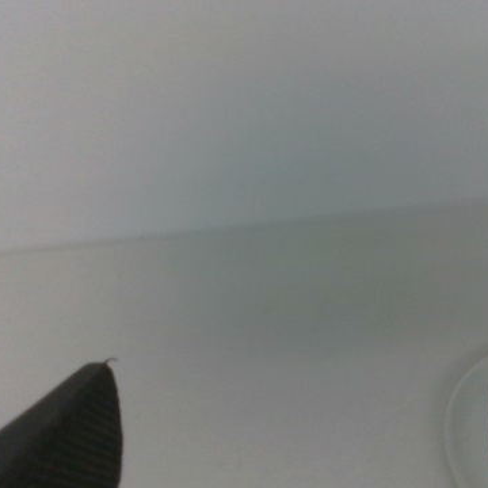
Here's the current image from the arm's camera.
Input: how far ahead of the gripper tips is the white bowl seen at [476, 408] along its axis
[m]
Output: 0.304 m.
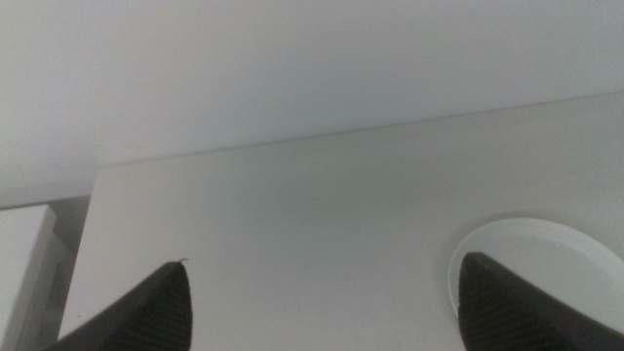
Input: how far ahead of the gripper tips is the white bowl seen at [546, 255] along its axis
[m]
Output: 0.311 m.
